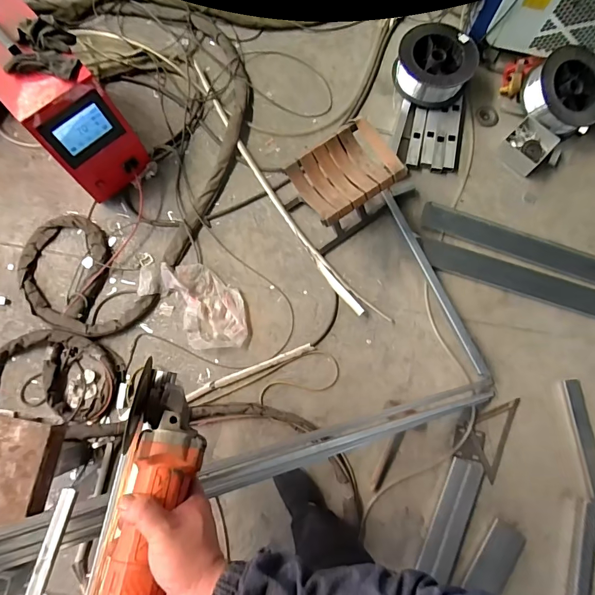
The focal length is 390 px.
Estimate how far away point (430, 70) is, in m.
1.42
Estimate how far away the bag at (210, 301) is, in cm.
135.9
